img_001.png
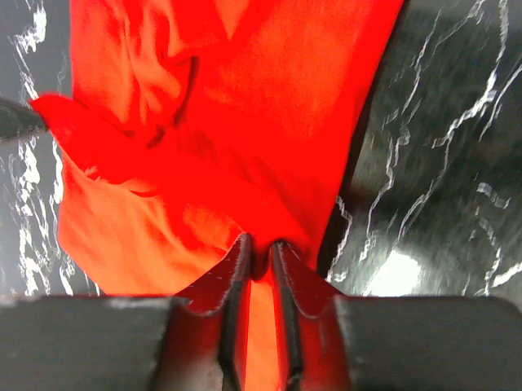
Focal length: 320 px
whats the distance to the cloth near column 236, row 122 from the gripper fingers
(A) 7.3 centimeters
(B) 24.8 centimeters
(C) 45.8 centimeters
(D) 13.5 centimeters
A

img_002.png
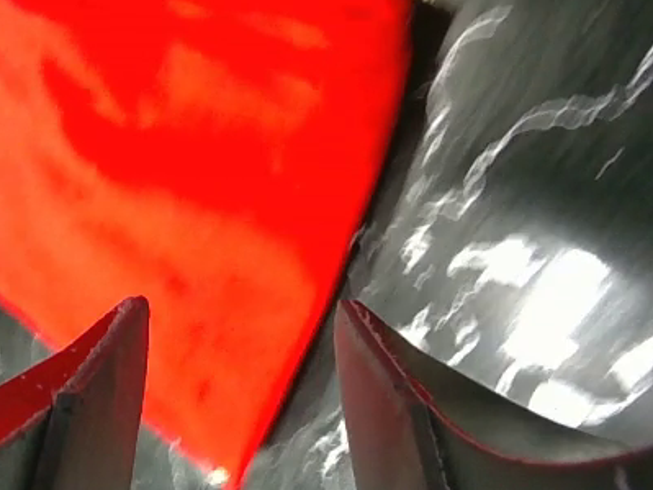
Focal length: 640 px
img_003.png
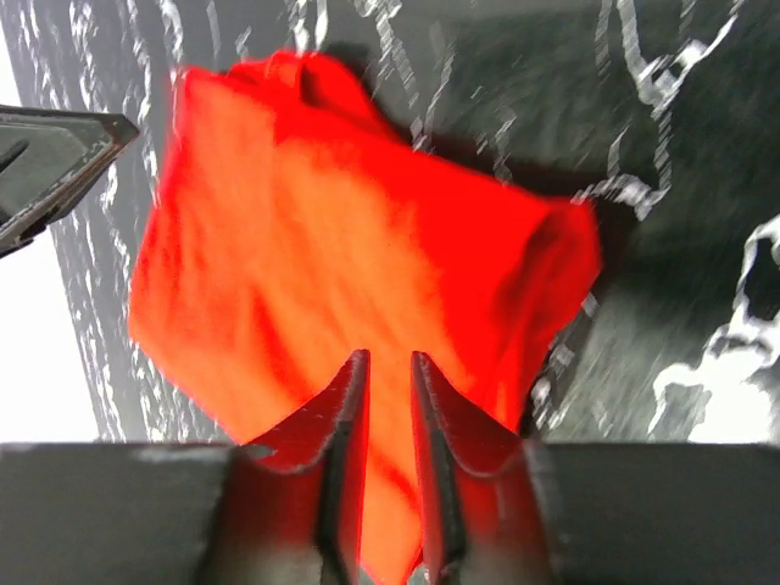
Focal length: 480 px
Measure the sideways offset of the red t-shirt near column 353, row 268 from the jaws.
left: 1.4 centimeters

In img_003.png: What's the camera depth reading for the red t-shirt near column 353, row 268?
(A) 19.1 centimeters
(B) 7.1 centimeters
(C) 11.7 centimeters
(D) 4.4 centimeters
A

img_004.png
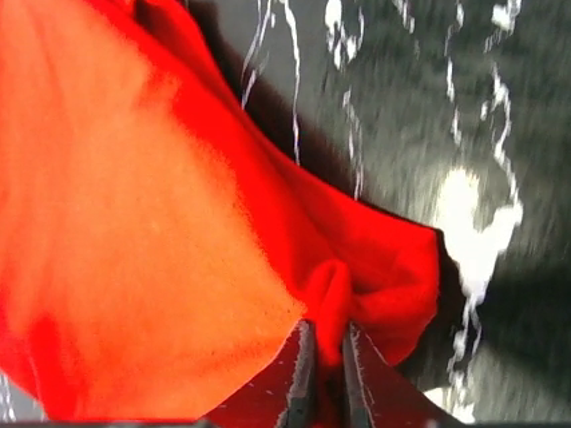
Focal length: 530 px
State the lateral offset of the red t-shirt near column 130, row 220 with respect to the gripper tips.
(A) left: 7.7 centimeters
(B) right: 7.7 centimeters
A

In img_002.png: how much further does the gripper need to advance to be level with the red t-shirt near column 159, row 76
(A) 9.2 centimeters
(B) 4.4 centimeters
A

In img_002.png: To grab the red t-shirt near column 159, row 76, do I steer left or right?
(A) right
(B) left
B

